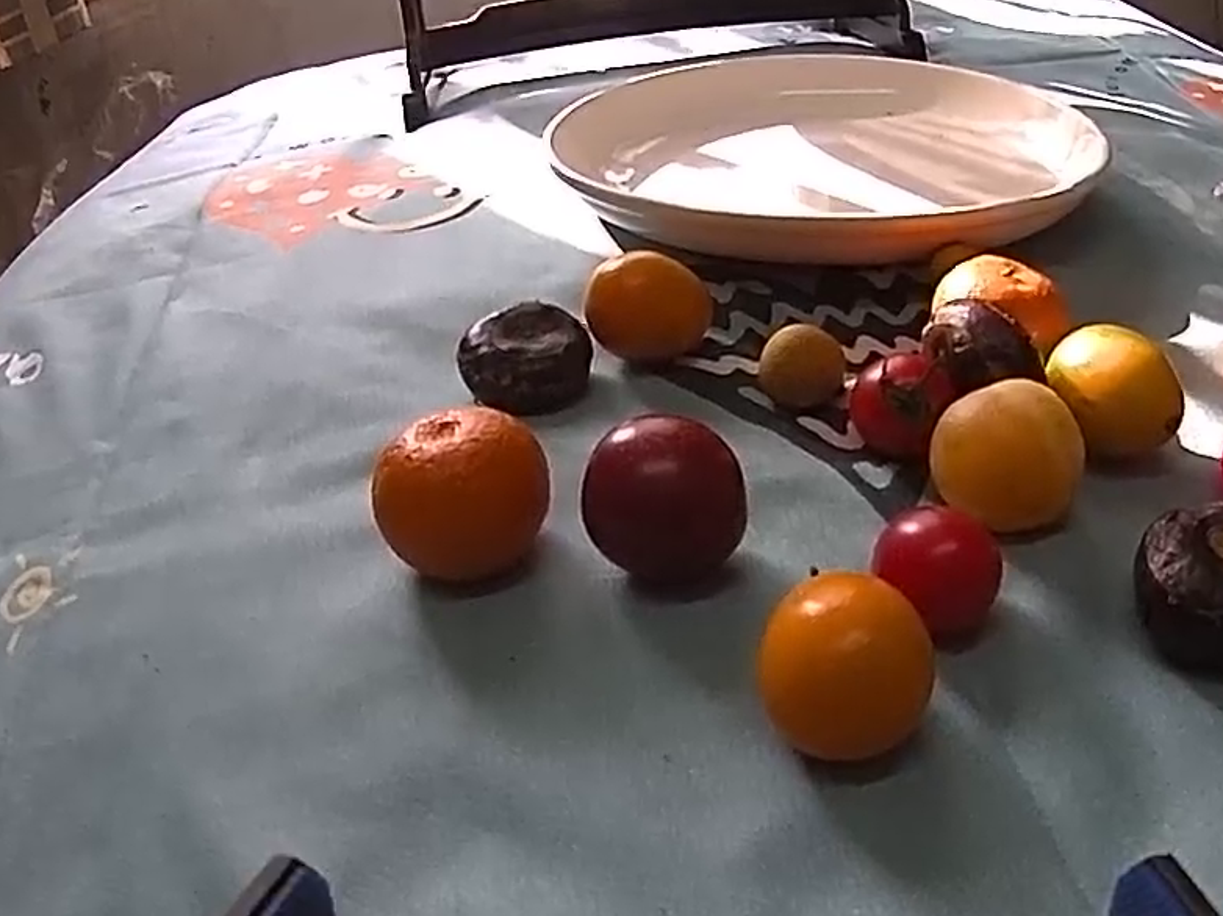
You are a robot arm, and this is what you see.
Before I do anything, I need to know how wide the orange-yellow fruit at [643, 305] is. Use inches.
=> approximately 1.6 in
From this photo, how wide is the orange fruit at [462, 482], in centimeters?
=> approximately 4.5 cm
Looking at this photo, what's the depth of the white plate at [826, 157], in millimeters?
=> approximately 434 mm
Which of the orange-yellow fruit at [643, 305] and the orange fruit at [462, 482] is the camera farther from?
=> the orange-yellow fruit
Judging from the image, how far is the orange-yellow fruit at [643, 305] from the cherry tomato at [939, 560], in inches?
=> approximately 5.7 in
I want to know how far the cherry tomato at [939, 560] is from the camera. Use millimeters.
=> approximately 206 mm
